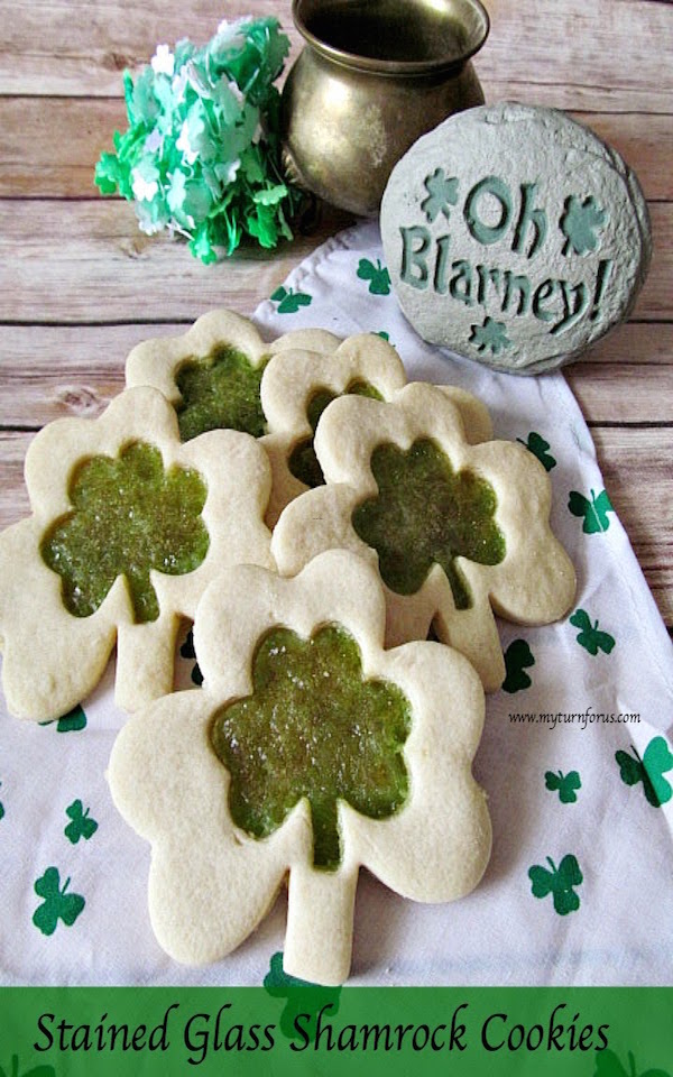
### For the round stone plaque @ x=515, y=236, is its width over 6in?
No.

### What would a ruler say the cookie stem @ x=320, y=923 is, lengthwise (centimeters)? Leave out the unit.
2.4

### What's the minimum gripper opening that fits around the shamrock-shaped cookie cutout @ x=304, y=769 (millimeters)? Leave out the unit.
81

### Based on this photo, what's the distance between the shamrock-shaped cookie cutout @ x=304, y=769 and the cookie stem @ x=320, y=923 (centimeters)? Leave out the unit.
3.4

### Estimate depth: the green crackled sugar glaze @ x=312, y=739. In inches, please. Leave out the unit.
14.0

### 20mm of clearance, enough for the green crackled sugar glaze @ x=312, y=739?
No.

